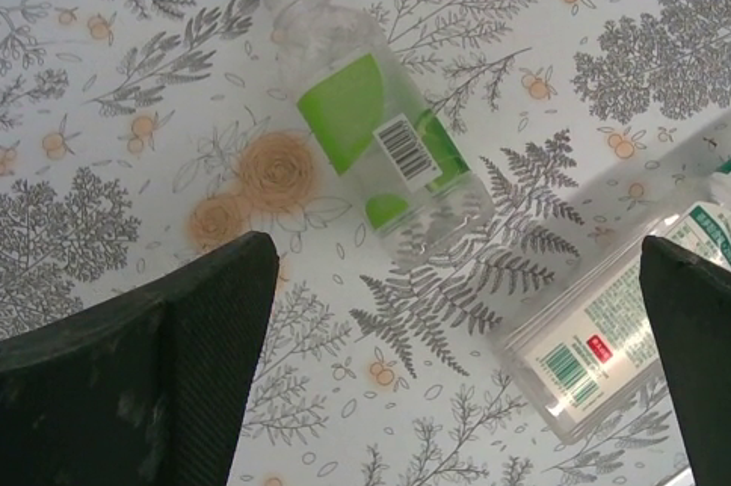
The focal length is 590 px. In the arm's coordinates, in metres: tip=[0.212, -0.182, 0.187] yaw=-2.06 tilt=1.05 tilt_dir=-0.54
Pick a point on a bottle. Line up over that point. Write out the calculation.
Bottle: pixel (582, 352)
Spot straight below the gripper: (433, 263)
Offset right in the picture ≈ 0.065 m
Offset up in the picture ≈ -0.040 m
Picture right, in the arm's axes = (cos(yaw), sin(yaw)) = (cos(-2.06), sin(-2.06)) = (-0.470, -0.883)
Picture up, in the arm's axes = (-sin(yaw), cos(yaw)) = (0.883, -0.470)
Move = offset right × picture right + offset up × picture up = 0.065 × (-0.470, -0.883) + (-0.040) × (0.883, -0.470) = (-0.066, -0.039) m
Target = tip + move = (0.212, -0.182) + (-0.066, -0.039) = (0.146, -0.221) m
Distance to move = √((-0.066)² + (-0.039)²) = 0.077 m
Lined up before moving (within 0.02 m)? 0.077 ≥ 0.02, so no
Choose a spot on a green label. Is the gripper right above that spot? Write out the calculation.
Green label: pixel (700, 215)
Spot straight below the gripper: (433, 263)
Offset right in the picture ≈ 0.122 m
Offset up in the picture ≈ 0.021 m
Picture right, in the arm's axes = (cos(yaw), sin(yaw)) = (cos(-2.06), sin(-2.06)) = (-0.470, -0.883)
Picture up, in the arm's axes = (-sin(yaw), cos(yaw)) = (0.883, -0.470)
Move = offset right × picture right + offset up × picture up = 0.122 × (-0.470, -0.883) + 0.021 × (0.883, -0.470) = (-0.039, -0.118) m
Target = tip + move = (0.212, -0.182) + (-0.039, -0.118) = (0.173, -0.300) m
Distance to move = √((-0.039)² + (-0.118)²) = 0.124 m
Lined up (within 0.02 m)? 0.124 ≥ 0.02, so no
